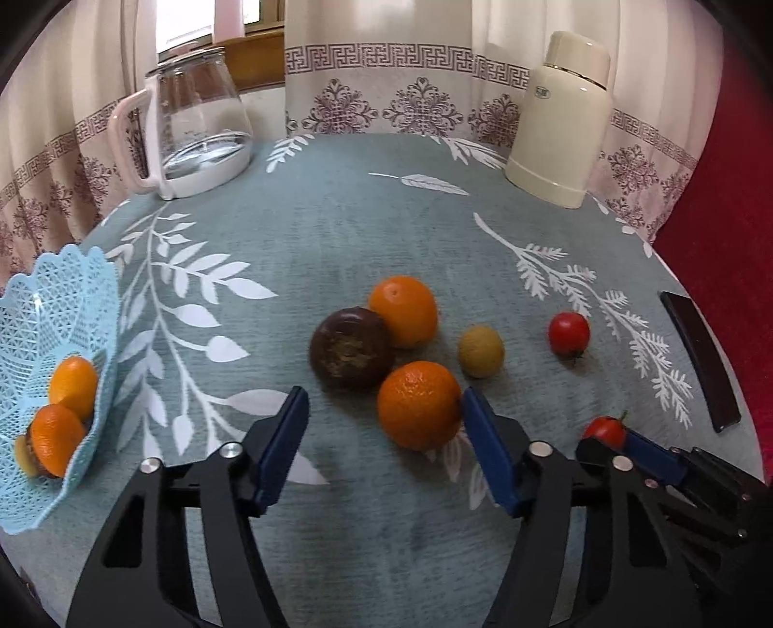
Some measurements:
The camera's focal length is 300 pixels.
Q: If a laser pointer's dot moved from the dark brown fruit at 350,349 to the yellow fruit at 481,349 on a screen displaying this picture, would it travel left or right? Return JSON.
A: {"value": "right"}
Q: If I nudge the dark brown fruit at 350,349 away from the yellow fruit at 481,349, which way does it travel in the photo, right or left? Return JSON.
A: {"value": "left"}
